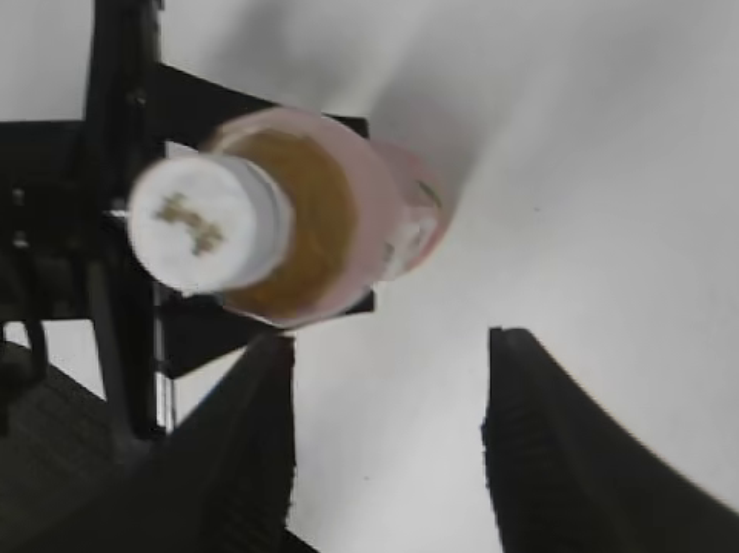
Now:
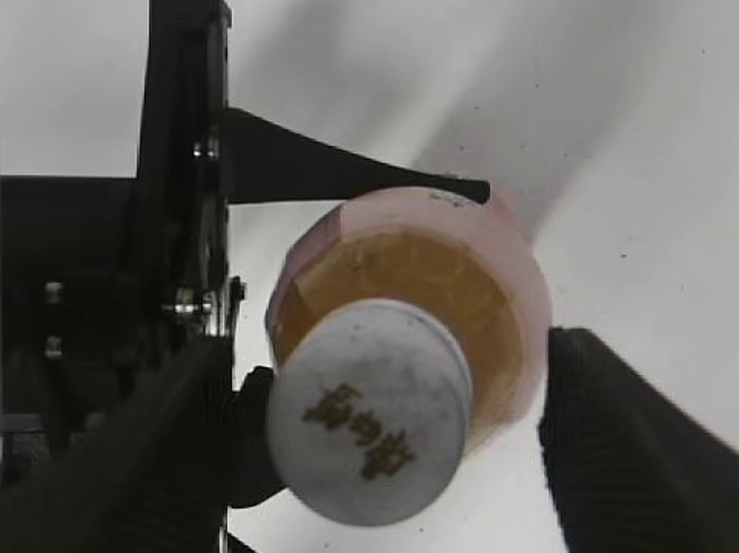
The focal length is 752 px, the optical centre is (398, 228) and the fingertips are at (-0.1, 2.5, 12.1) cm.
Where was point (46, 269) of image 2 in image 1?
[14, 181]
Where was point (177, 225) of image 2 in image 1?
[114, 156]
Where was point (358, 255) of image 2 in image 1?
[231, 142]
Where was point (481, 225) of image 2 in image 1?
[325, 127]
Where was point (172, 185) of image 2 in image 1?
[110, 123]
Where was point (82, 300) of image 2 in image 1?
[38, 200]
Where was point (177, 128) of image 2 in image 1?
[116, 82]
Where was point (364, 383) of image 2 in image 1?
[188, 190]
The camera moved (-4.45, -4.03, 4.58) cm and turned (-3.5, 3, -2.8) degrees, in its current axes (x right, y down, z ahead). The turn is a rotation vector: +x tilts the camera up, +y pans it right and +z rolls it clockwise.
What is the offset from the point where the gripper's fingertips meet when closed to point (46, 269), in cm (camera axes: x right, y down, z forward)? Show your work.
Match in image 1: (14, 181)
Lens distortion: small
Without the rotation = (14, 181) rotated by (3.5, -3, 2.8) degrees = (-36, 112)
Shift in y = 112 - 269 = -157 px
Pixels from centre = 112 - 228 = -116 px
Depth = (focal length × move down - pixels from centre × move ahead) / shift = (752 × (-4.03) - (-116) × 4.58) / (-157) = (-3030.56 - (-531.28)) / (-157) = -2499.28 / (-157) = 15.9 cm
Right of the camera = (x - centre x) × depth / focal length = (46 - 398) × 15.9 / 752 = -7.4 cm
Down from the camera = (y - centre y) × depth / focal length = (269 - 228) × 15.9 / 752 = 0.9 cm
Offset = (right, down, depth) - fingertips = (-7.4, 0.9, 15.9) - (-0.1, 2.5, 12.1) = (-7.3, -1.6, 3.8) cm
Between the fingers? no
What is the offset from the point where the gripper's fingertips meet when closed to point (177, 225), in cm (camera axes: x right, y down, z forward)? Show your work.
Match in image 1: (114, 156)
Lens distortion: small
Without the rotation = (114, 156) rotated by (3.5, -3, 2.8) degrees = (71, 92)
Shift in y = 92 - 225 = -133 px
Pixels from centre = 92 - 228 = -136 px
Depth = (focal length × move down - pixels from centre × move ahead) / shift = (752 × (-4.03) - (-136) × 4.58) / (-133) = (-3030.56 - (-622.88)) / (-133) = -2407.68 / (-133) = 18.1 cm
Right of the camera = (x - centre x) × depth / focal length = (177 - 398) × 18.1 / 752 = -5.3 cm
Down from the camera = (y - centre y) × depth / focal length = (225 - 228) × 18.1 / 752 = -0.1 cm
Offset = (right, down, depth) - fingertips = (-5.3, -0.1, 18.1) - (-0.1, 2.5, 12.1) = (-5.2, -2.6, 6.0) cm
Between the fingers? no
